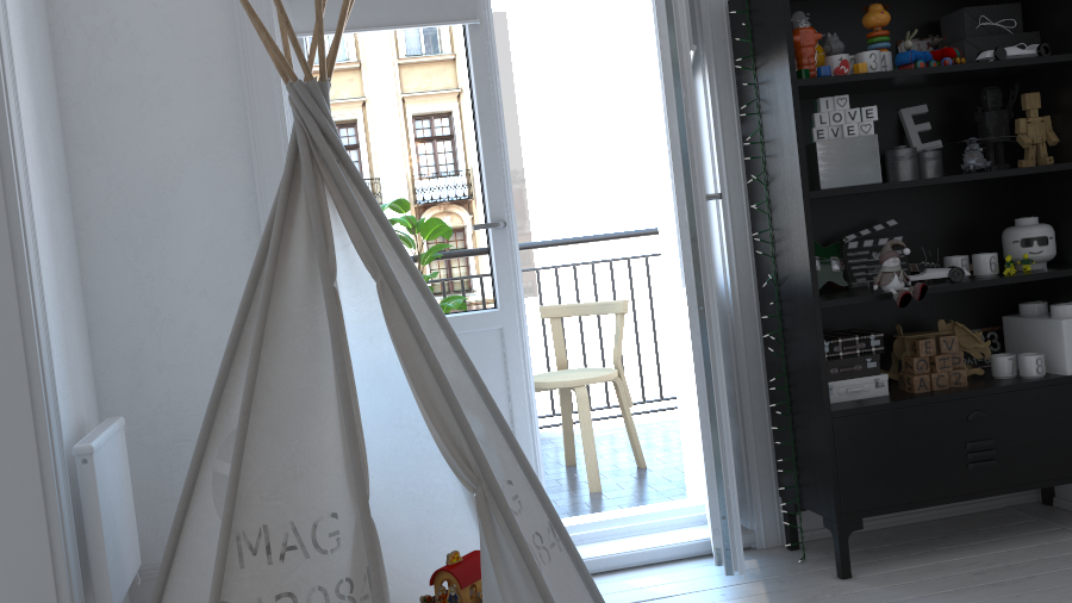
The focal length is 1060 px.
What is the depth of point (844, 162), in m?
2.944
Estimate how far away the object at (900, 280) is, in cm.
291.9
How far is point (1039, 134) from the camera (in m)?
3.108
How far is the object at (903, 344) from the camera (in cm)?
319.5
